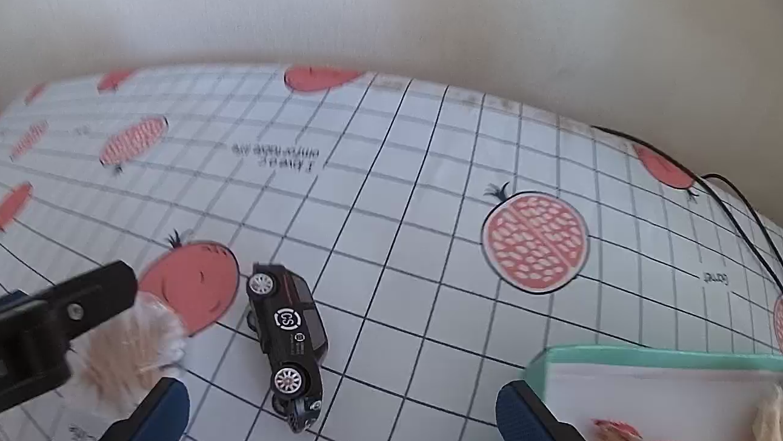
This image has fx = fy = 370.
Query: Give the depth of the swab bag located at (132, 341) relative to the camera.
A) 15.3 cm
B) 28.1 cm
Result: A) 15.3 cm
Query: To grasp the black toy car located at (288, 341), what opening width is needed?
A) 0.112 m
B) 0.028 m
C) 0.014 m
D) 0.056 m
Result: B) 0.028 m
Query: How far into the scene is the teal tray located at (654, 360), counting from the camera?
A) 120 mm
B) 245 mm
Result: A) 120 mm
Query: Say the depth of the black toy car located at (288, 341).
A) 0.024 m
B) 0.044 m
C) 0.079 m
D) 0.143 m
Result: D) 0.143 m
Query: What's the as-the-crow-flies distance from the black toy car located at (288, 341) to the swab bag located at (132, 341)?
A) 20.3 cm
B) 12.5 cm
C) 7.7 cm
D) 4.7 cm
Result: C) 7.7 cm
